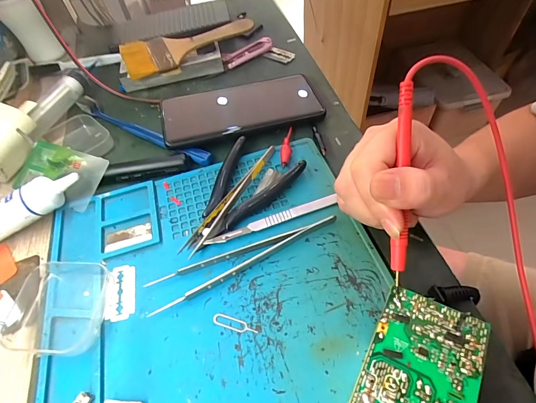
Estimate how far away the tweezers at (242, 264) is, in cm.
24.9
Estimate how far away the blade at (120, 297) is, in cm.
24.5
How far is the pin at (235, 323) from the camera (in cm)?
22.5
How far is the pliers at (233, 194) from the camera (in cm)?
28.2
